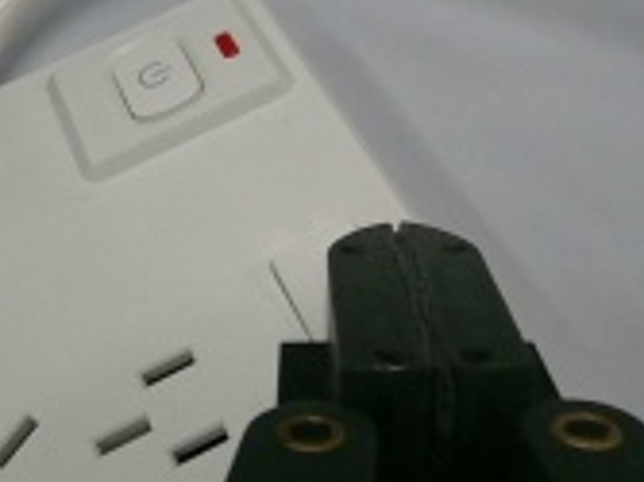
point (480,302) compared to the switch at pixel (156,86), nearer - point (480,302)
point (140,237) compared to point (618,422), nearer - point (618,422)
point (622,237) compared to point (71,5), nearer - point (622,237)
